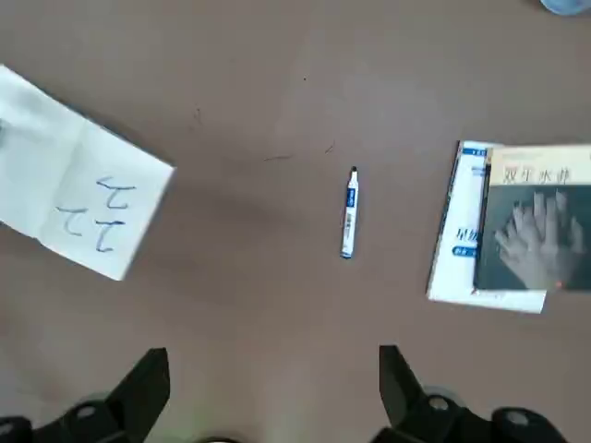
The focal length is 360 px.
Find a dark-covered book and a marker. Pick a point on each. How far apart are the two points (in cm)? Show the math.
Dark-covered book: at (541, 232), depth ≈ 49.3 cm
Marker: at (349, 224), depth ≈ 52.3 cm
Gap in the image plane ≈ 26.4 cm
Depth gap = 52.3 - 49.3 = 3.0 cm
Total distance = √(gap in the image plane² + depth gap²) = √(26.4² + 3.0²) = 26.6 cm
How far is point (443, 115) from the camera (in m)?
0.49
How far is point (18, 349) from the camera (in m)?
0.62
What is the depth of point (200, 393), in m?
0.63
